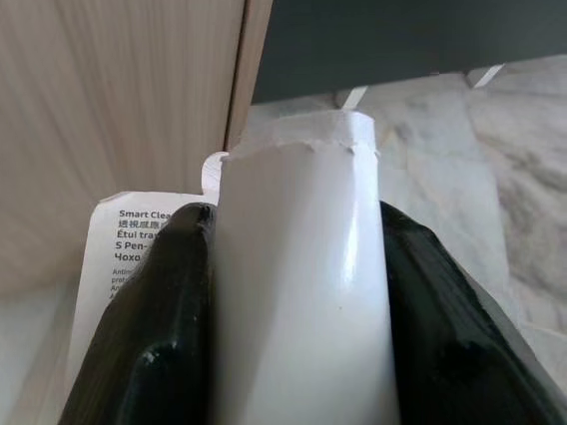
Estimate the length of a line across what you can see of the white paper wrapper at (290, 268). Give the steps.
True span ≈ 2.7 cm
Edges: (217, 268), (384, 268)
Span in the image = 384 - 217 = 167 px
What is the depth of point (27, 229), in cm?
38.5
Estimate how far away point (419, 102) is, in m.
0.94
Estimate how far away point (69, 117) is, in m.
0.26
